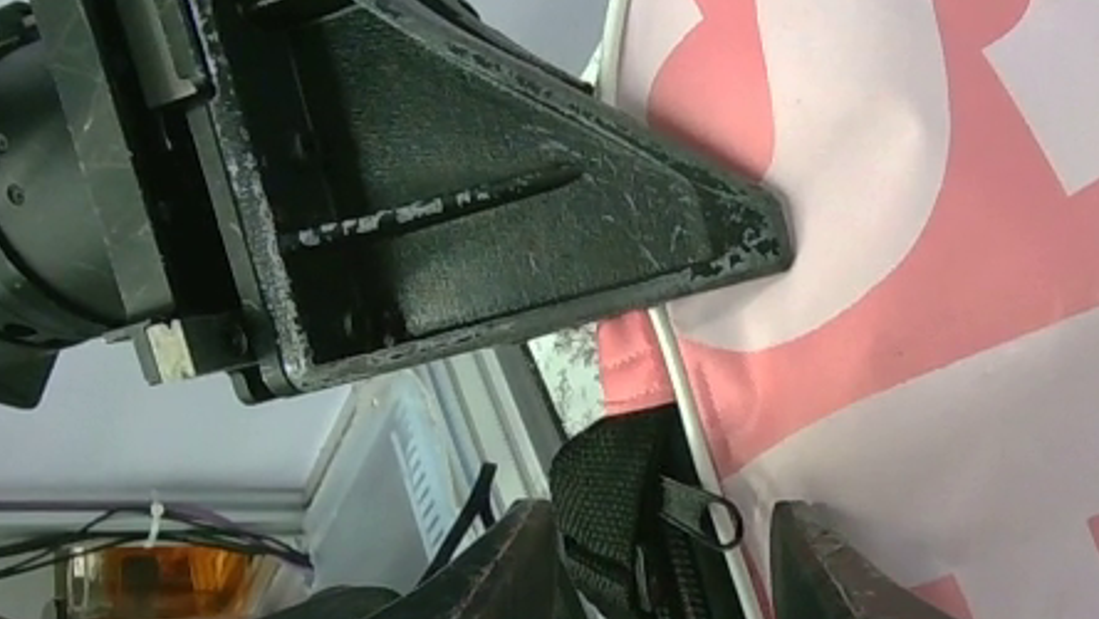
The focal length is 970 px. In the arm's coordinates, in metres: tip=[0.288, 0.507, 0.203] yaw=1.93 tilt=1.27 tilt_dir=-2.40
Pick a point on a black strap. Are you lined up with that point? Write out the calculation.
Black strap: at (610, 501)
Going straight down, the gripper lands at: (710, 529)
Offset right in the image ≈ -0.020 m
Offset up in the image ≈ 0.006 m
Image right, in the arm's axes = (cos(yaw), sin(yaw)) = (cos(1.93), sin(1.93)) = (-0.352, 0.936)
Image up, in the arm's axes = (-sin(yaw), cos(yaw)) = (-0.936, -0.352)
Move = offset right * image right + offset up * image up = -0.020 * (-0.352, 0.936) + 0.006 * (-0.936, -0.352) = (0.001, -0.021) m
New position = tip + move = (0.288, 0.507) + (0.001, -0.021) = (0.289, 0.486) m
Distance to move = sqrt(0.001^2 + (-0.021)^2) = 0.021 m
Lined up (within 0.02 m)? 0.021 >= 0.02, so no
